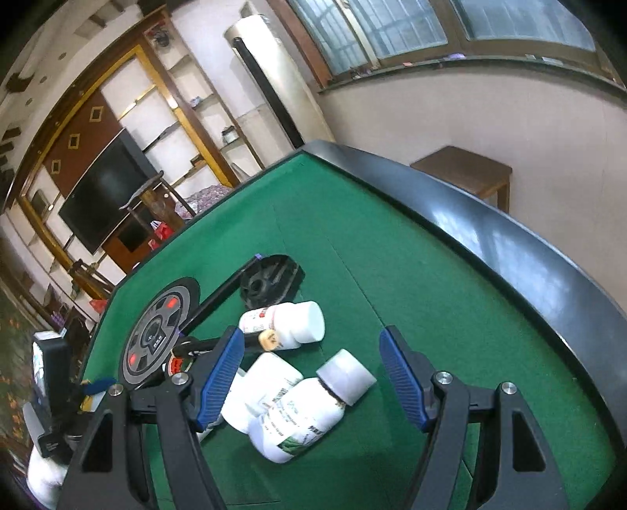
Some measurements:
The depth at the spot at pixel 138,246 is 80.4 inches.
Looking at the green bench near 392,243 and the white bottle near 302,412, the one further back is the green bench.
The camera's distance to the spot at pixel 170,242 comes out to 24.8 inches.
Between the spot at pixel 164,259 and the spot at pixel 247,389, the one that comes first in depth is the spot at pixel 247,389.
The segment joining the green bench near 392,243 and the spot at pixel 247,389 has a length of 6.8 inches.
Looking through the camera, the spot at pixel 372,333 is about 6.5 inches away.
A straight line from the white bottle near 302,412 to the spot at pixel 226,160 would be 88.3 inches long.
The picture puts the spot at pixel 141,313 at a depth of 15.3 inches.
